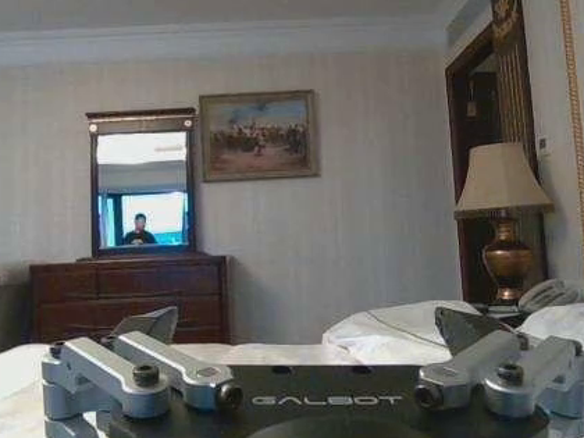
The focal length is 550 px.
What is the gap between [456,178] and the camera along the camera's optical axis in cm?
366.6

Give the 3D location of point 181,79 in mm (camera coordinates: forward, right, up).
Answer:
(3731, -770, 970)

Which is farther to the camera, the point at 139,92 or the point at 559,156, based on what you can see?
the point at 139,92

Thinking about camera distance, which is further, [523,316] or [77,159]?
[77,159]

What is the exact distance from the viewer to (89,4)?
10.880 ft

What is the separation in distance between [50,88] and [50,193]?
2.423ft

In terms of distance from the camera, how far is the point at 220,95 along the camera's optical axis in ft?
12.253

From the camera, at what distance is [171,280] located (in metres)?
3.171

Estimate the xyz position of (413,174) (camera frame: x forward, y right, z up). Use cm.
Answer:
(376.5, 83.8, 31.1)

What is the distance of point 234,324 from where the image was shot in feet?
11.988

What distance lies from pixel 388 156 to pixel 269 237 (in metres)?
0.995

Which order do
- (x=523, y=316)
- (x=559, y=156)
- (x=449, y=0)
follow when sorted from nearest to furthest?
(x=523, y=316) < (x=559, y=156) < (x=449, y=0)

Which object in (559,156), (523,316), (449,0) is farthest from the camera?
(449,0)

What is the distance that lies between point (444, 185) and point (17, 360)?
296.2 cm

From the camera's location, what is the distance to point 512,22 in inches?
106.18

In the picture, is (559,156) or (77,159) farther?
(77,159)

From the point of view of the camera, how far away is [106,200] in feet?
11.902

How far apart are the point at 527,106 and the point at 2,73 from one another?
336.2 centimetres

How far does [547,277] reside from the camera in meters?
2.562

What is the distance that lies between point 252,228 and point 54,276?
4.157 ft

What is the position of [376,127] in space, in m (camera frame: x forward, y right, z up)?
(3.773, 0.583, 0.641)

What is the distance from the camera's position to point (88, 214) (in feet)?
11.977

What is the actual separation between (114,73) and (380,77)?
1.856 metres
